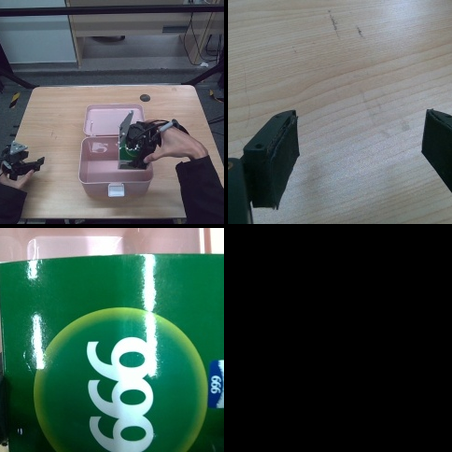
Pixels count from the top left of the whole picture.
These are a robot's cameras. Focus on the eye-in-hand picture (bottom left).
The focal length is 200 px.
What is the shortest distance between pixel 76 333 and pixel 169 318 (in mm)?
30

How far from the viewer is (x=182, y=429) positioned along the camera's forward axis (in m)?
0.072

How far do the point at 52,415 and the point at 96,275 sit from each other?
4.9 centimetres

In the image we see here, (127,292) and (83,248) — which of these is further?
(83,248)

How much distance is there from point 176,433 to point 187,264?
2.23 inches

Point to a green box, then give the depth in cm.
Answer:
[117, 368], 6.7 cm

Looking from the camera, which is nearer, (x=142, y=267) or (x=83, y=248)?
(x=142, y=267)

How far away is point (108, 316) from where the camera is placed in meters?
0.065

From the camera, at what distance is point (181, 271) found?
6.6 centimetres

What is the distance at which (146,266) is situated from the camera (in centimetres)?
6.4

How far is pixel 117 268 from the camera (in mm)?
64

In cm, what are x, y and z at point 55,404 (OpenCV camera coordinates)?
(-1.9, 2.2, 6.8)

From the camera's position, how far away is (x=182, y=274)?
0.066 meters

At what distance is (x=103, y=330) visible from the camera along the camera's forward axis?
0.215 feet

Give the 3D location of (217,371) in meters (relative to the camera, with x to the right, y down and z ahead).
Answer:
(0.035, 0.010, 0.071)

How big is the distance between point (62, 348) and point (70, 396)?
0.017 m

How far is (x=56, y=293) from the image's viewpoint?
0.064 metres
